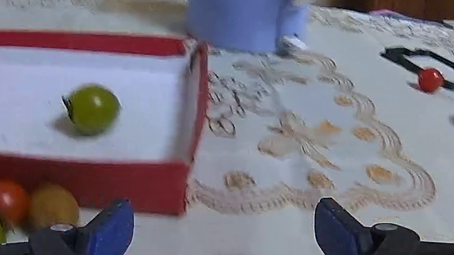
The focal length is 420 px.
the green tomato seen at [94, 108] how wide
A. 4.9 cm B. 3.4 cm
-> B
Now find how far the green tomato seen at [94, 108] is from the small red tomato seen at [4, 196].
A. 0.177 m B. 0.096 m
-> B
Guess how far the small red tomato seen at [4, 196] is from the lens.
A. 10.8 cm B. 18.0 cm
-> B
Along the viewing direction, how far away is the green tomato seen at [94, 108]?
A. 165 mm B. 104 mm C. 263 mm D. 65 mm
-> C
